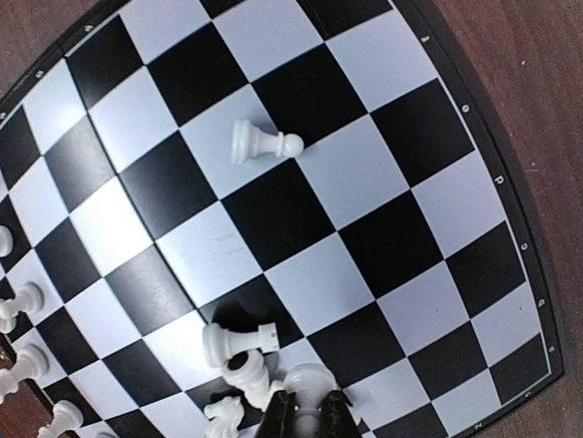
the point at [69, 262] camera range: 132 millimeters
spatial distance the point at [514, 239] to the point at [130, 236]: 159 millimeters
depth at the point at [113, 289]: 132 millimeters
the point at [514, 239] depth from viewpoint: 121 millimeters
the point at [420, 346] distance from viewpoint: 130 millimeters
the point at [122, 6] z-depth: 115 millimeters
